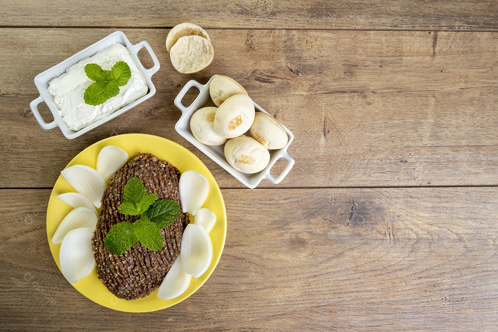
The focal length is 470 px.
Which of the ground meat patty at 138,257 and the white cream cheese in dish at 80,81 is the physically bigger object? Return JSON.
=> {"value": "ground meat patty"}
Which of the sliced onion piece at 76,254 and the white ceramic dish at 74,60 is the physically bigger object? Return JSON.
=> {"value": "white ceramic dish"}
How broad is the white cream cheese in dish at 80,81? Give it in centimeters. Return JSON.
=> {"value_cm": 6.9}
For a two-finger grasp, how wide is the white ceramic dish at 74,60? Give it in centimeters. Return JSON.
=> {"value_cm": 8.5}
